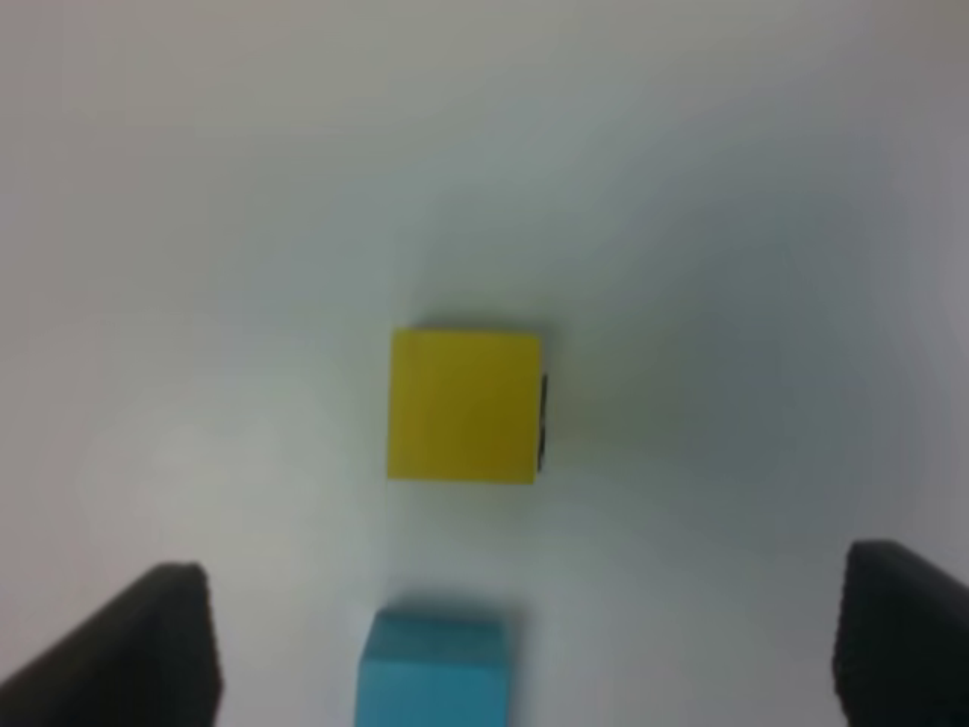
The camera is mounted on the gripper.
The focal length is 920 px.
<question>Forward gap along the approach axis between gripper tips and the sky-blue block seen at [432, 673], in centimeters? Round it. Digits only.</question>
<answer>10</answer>
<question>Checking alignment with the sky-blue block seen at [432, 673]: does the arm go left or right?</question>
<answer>left</answer>
